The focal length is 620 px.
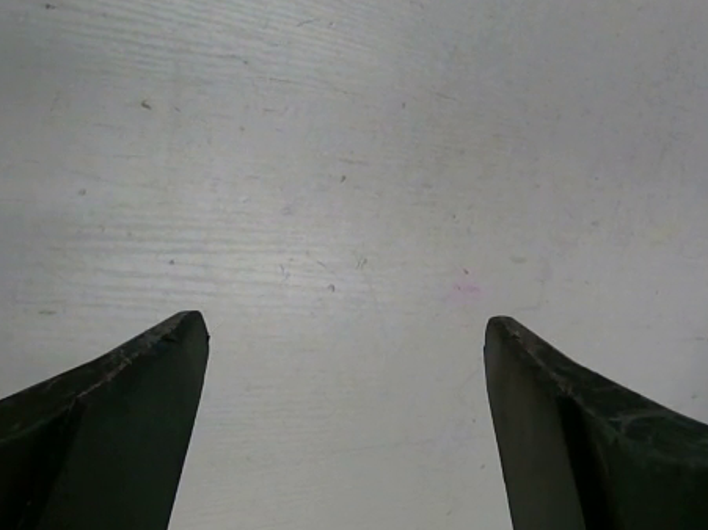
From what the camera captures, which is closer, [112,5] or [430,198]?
[112,5]

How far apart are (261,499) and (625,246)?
270mm

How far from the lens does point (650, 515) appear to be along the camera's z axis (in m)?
0.061

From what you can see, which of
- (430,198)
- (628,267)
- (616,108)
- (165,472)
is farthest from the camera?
(628,267)

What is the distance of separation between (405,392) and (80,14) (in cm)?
24.4

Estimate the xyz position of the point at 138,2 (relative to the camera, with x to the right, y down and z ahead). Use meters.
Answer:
(-0.082, -0.101, 0.235)

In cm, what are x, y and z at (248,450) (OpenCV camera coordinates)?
(-5.4, 9.6, 31.8)

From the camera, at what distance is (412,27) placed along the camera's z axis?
285 mm

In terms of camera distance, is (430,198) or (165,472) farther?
(430,198)

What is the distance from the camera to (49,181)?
0.241 m

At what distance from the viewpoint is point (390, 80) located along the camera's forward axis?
0.947 ft

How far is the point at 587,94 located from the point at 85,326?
28.5 centimetres

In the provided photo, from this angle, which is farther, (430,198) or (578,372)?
(430,198)

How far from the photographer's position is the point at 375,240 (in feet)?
1.022

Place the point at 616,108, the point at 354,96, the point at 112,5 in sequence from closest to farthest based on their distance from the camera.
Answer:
the point at 112,5 < the point at 354,96 < the point at 616,108

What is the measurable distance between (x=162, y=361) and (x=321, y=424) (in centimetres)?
22.3

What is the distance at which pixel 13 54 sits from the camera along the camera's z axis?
224mm

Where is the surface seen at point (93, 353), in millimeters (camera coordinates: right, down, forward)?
(-113, 38, 269)

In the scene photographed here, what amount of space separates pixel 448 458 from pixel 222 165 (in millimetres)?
230

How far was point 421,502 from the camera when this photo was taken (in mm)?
384

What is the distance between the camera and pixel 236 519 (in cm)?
32.8

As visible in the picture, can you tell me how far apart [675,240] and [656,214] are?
0.102 ft

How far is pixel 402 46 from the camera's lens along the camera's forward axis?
0.938ft
